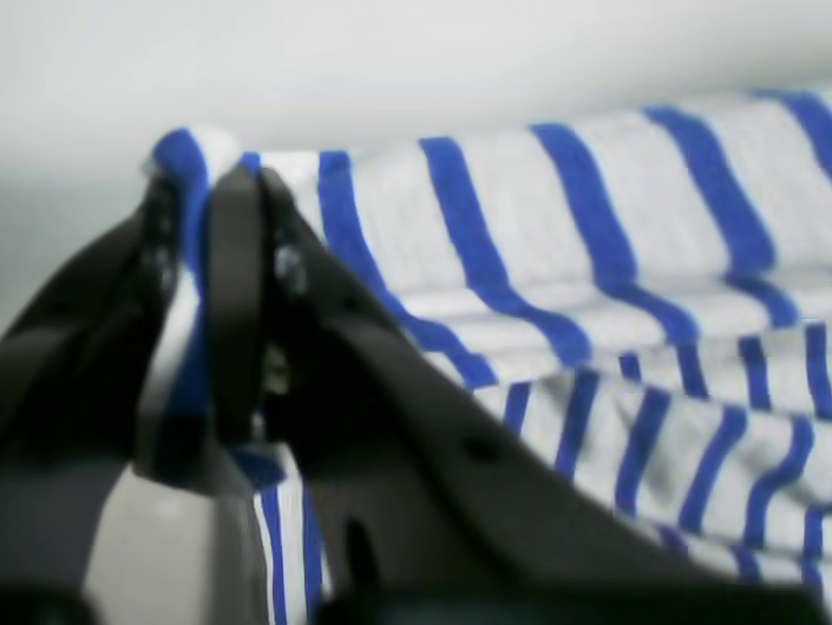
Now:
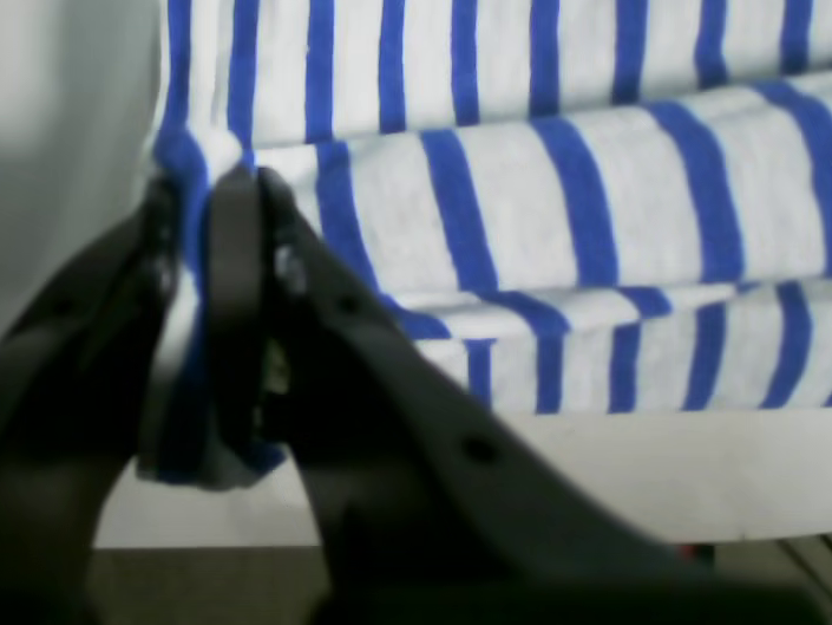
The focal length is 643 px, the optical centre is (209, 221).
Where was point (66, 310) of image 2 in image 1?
on the gripper
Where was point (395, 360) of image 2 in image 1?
on the gripper
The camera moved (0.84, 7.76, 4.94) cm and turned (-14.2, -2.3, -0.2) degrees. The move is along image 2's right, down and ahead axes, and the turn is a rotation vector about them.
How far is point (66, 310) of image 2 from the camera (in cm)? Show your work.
Match in image 1: it moves with the camera, so can't triangulate
Depth by eye: about 8.6 cm
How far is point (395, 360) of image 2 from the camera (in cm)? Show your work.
Match in image 1: it moves with the camera, so can't triangulate
Depth by eye: about 7.6 cm
